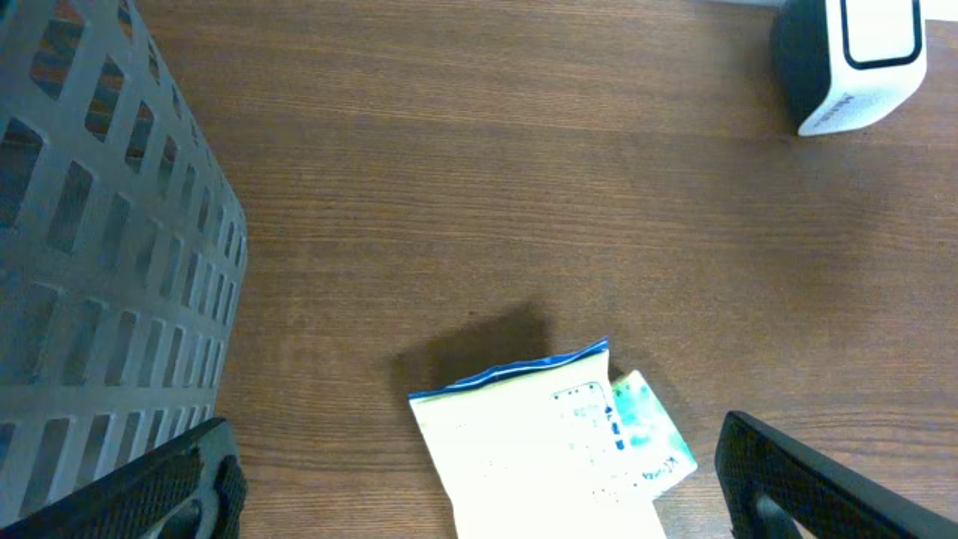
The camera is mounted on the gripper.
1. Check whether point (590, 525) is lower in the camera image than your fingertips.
Yes.
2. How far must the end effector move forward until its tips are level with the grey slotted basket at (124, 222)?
About 10cm along the axis.
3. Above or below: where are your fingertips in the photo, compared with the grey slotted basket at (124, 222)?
In the photo, the fingertips are below the grey slotted basket at (124, 222).
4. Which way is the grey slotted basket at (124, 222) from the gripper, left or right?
Left, I think.
